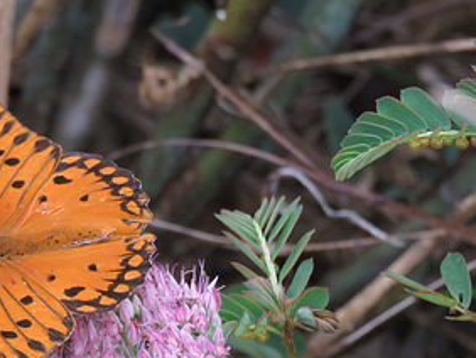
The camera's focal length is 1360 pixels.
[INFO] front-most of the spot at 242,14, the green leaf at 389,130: The green leaf at 389,130
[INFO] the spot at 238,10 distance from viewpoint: 0.424 metres
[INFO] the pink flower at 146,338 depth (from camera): 0.296 metres
